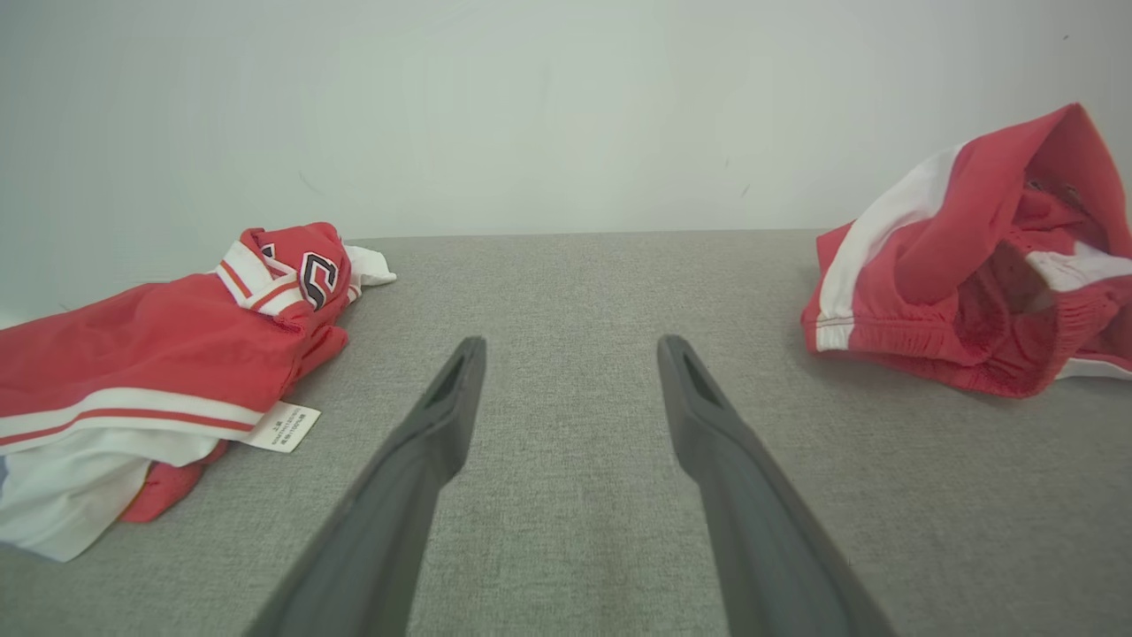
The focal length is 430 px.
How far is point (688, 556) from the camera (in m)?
0.166
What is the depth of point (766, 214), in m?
0.601
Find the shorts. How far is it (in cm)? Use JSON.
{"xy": [973, 266], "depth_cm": 19.0}
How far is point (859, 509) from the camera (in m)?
0.179
